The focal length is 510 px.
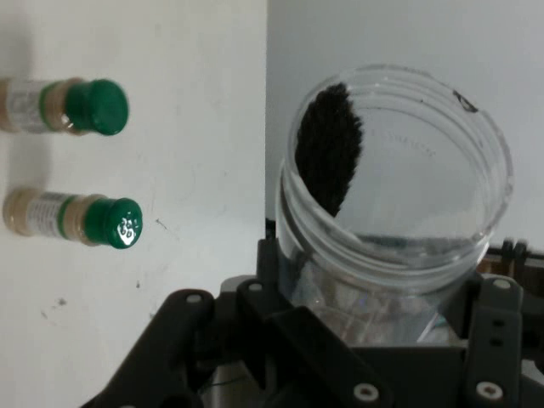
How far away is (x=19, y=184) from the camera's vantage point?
398 millimetres

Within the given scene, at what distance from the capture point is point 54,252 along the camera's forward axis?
17.15 inches

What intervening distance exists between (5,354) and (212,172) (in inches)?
12.65

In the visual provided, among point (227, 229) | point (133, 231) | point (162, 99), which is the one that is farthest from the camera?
point (227, 229)

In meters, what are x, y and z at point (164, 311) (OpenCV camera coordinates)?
(-0.028, 0.028, 0.132)

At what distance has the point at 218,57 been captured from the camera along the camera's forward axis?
2.077 feet

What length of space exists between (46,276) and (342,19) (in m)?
0.57

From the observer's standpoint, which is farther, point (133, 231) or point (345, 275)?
point (133, 231)

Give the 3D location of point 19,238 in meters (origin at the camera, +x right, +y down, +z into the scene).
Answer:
(-0.197, 0.027, 0.403)

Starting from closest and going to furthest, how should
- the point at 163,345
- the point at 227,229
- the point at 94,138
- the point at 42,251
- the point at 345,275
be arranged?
the point at 163,345, the point at 345,275, the point at 42,251, the point at 94,138, the point at 227,229

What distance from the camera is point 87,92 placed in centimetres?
32.6

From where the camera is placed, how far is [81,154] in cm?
45.1

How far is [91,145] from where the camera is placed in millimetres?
461

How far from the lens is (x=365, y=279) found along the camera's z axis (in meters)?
0.14

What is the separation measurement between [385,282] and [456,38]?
0.69 m

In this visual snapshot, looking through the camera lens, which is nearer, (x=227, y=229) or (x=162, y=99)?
(x=162, y=99)

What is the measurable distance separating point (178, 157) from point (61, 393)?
26.4 centimetres

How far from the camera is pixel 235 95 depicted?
26.78 inches

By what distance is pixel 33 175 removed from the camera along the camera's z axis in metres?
0.41

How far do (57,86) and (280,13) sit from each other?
54.3cm

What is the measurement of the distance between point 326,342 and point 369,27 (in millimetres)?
746

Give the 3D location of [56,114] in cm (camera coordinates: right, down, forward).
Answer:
(-14.1, -5.8, 33.8)

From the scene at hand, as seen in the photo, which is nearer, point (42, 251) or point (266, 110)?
point (42, 251)
